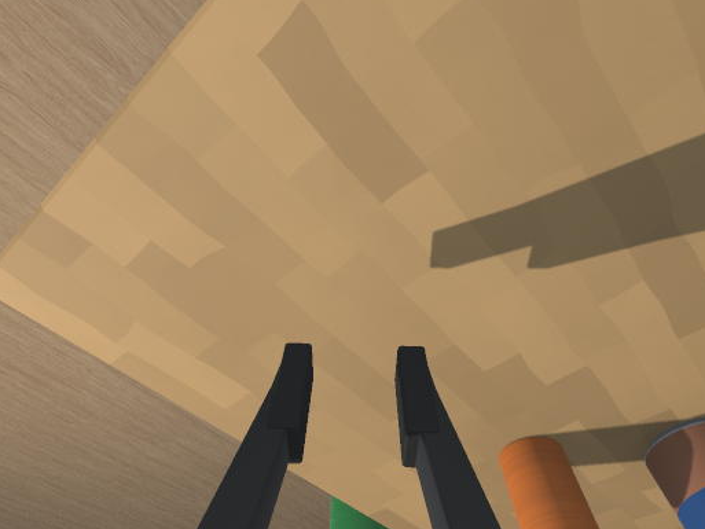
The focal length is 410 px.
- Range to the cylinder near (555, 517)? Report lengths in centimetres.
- I'd estimate 18.8 cm.
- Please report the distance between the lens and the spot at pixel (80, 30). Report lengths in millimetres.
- It's 678 mm away.
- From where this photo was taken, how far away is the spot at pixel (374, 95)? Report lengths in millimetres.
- The camera is 123 mm from the spot at pixel (374, 95).
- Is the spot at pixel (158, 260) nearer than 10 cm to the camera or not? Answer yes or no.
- No.
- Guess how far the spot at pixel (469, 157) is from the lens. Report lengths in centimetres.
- 13.3 cm.
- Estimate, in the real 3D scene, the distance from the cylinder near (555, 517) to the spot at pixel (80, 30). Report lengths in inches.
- About 35.3 in, straight-line.
